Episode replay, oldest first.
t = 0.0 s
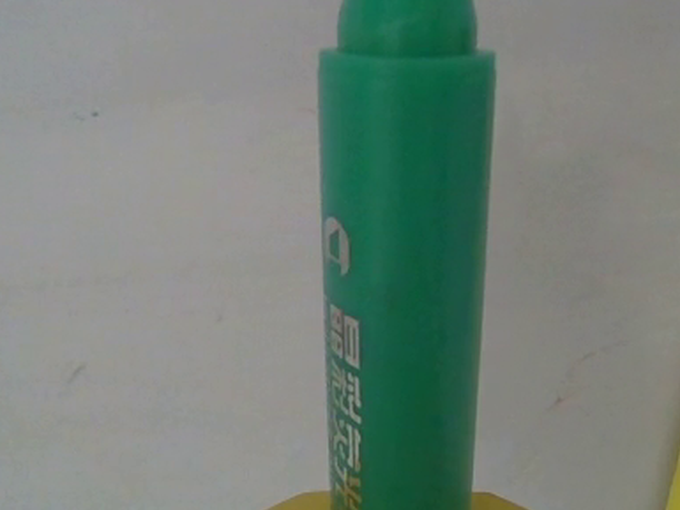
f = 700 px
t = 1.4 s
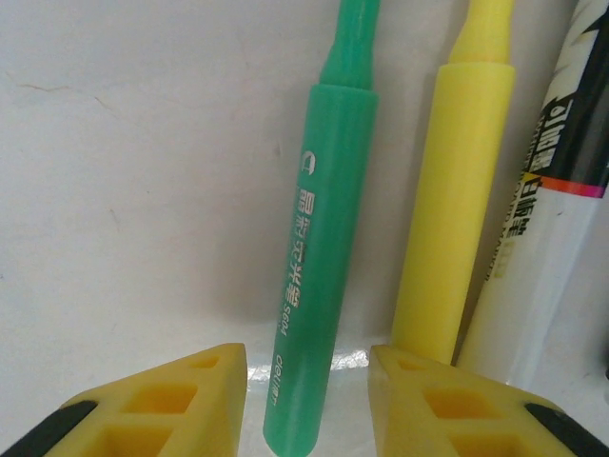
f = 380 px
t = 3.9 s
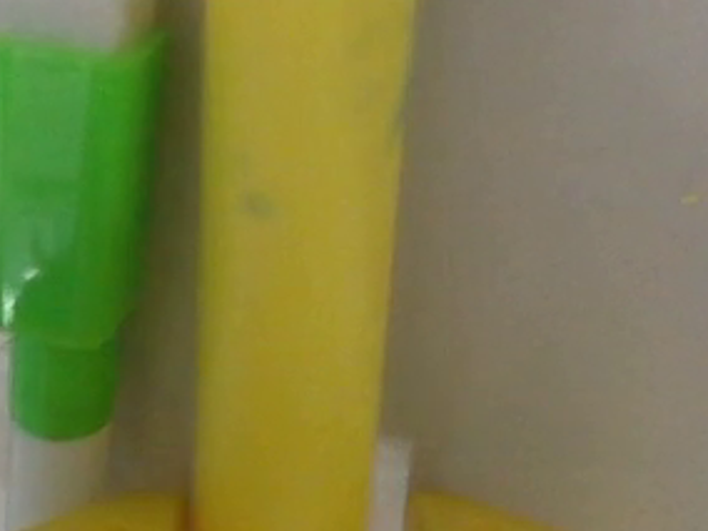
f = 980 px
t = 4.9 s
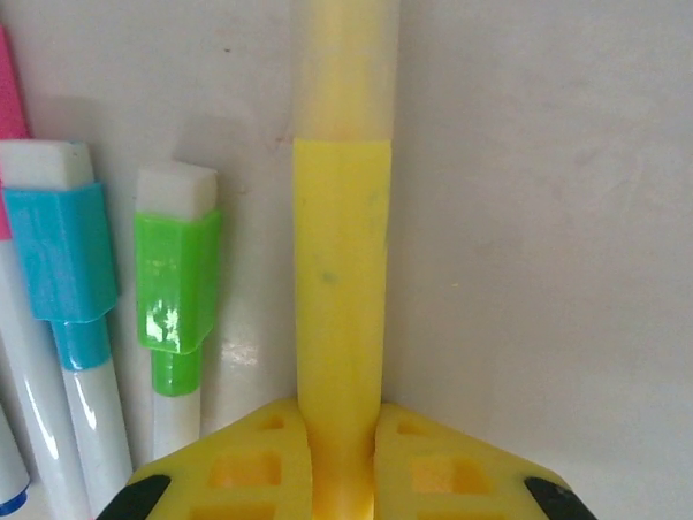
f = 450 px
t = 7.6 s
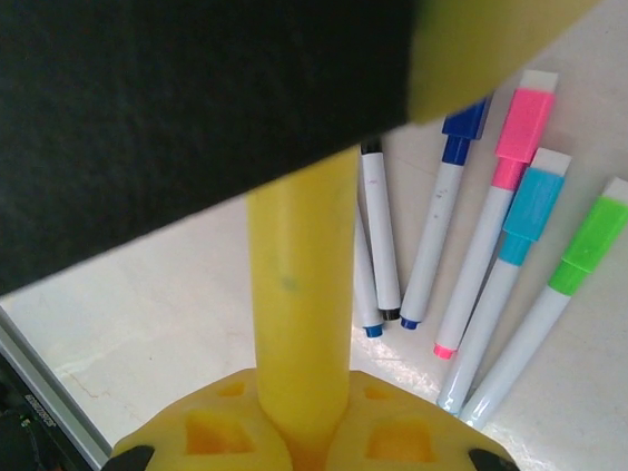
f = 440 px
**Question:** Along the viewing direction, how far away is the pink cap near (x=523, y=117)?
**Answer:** 154 millimeters

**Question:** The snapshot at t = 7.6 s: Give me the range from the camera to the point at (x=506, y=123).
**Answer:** 157 millimeters

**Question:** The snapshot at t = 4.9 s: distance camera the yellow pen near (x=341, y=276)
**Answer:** 67 millimeters

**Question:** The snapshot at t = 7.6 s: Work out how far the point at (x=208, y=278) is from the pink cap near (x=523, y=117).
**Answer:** 183 millimeters

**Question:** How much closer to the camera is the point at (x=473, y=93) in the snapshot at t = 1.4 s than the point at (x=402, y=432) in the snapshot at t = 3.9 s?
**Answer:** 20 millimeters

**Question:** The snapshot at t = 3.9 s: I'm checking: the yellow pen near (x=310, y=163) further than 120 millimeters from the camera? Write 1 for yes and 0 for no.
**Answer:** 0

